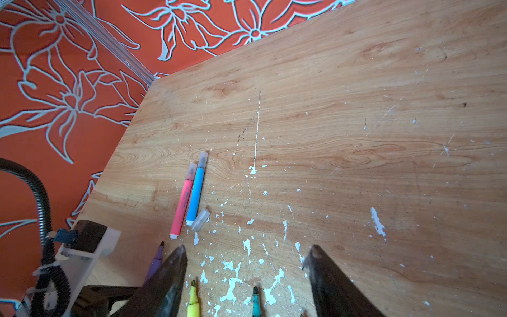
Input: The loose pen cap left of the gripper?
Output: yes
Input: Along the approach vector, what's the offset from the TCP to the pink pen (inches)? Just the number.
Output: 7.7
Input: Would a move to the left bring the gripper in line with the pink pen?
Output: yes
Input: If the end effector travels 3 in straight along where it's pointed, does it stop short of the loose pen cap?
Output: yes
